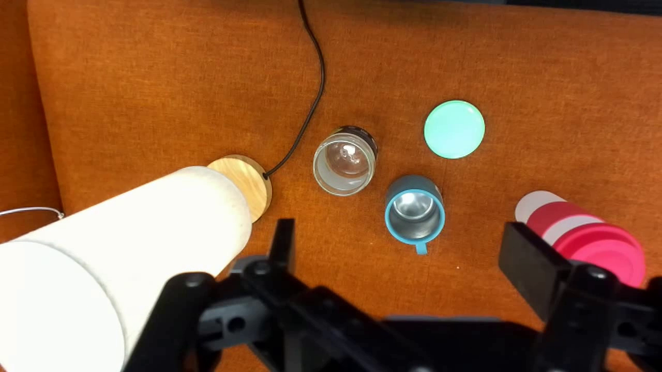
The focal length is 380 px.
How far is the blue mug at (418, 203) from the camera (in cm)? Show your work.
Actual span ~ 9.9 cm
Endpoints: (395, 238), (433, 182)
Apparent span = sqrt((433 - 395)**2 + (238 - 182)**2) = 68 px
Depth = focal length * actual span / apparent span = 380 * 9.9 / 68 = 55.3 cm
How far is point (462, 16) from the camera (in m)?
0.540
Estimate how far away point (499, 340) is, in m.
0.090
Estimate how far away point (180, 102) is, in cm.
65.2
